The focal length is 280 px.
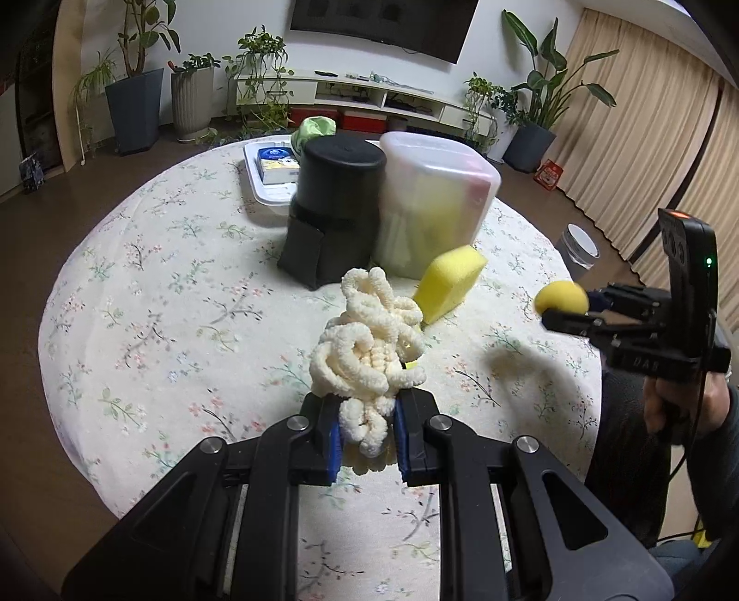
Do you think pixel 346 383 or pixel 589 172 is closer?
pixel 346 383

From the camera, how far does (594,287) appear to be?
1.348 metres

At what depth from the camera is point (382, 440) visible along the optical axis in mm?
85

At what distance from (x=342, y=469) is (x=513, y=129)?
2.750m

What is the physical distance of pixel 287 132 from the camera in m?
1.549

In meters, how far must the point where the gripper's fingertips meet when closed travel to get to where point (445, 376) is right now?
0.115

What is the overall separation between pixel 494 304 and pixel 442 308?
97 millimetres

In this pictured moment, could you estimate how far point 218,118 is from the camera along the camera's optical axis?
1467 millimetres

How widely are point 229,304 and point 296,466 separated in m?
0.183

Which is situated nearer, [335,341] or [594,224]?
[335,341]

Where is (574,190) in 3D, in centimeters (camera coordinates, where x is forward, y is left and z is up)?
(219.7, -211.0, 107.2)

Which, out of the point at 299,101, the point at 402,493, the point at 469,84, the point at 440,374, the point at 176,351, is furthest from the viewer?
the point at 469,84

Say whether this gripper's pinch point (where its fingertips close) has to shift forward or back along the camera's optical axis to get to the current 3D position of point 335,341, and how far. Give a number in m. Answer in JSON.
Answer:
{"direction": "back", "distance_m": 0.035}

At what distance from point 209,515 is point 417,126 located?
2409 millimetres

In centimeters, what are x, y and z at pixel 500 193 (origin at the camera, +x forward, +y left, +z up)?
(174.7, -92.9, 71.5)

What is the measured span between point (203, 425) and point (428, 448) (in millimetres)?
155

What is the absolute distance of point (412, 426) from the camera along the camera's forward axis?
0.078m

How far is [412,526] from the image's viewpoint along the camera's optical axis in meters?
0.137

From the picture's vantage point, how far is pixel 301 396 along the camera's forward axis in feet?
0.606

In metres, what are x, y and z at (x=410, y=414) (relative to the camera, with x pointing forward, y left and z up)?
(0.083, -0.014, -0.037)

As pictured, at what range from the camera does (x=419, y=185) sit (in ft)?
0.692

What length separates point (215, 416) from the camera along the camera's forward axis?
15.9 cm

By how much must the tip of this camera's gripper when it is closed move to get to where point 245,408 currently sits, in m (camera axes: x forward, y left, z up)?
(0.038, 0.082, -0.041)

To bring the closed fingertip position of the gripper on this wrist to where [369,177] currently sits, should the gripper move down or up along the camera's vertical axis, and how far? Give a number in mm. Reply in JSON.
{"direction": "up", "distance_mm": 122}

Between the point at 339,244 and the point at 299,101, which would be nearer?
the point at 339,244

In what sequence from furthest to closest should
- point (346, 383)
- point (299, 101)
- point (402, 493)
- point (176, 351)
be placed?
point (299, 101), point (176, 351), point (402, 493), point (346, 383)

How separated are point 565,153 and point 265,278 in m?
3.214
